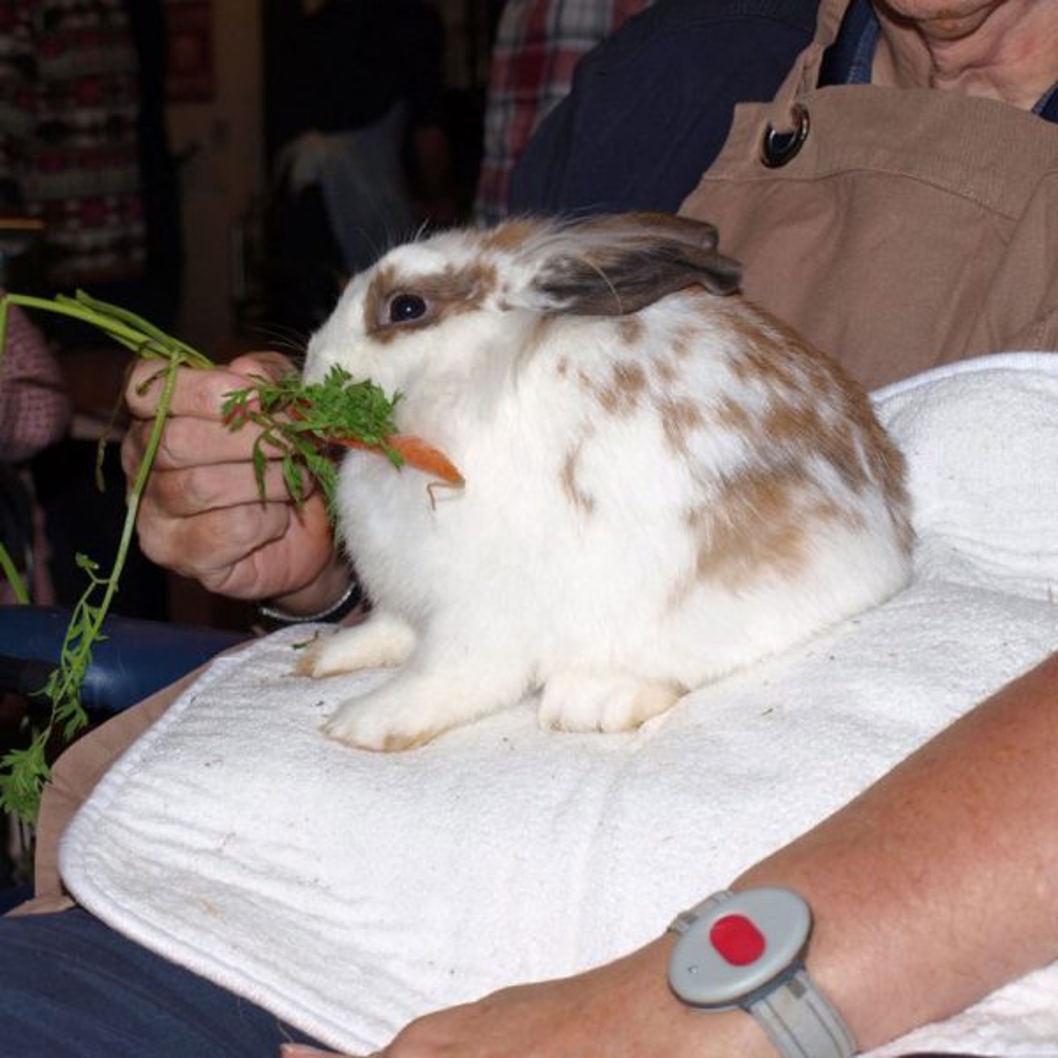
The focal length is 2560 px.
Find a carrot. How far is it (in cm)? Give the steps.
Position in the image: (411, 455)
Endpoints: (328, 438), (462, 476)
Apparent size = sqrt((462 - 328)^2 + (476 - 438)^2) = 139 px
Actual size ≈ 4.8 cm
Depth = focal length * actual size / apparent size = 2560 * 4.8 / 139 = 88.4 cm
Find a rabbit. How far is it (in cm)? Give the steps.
Position in the image: (591, 478)
Endpoints: (342, 510), (887, 441)
Apparent size = sqrt((887 - 342)^2 + (510 - 441)^2) = 549 px
Actual size ≈ 18.9 cm
Depth = focal length * actual size / apparent size = 2560 * 18.9 / 549 = 88.1 cm
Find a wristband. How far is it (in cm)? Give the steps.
Position in the image: (320, 614)
Endpoints: (261, 616), (362, 600)
Apparent size = sqrt((362 - 261)^2 + (616 - 600)^2) = 102 px
Actual size ≈ 4.4 cm
Depth = focal length * actual size / apparent size = 2560 * 4.4 / 102 = 110.4 cm
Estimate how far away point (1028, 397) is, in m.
0.892
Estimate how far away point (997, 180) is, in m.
0.948
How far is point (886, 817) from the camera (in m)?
0.779
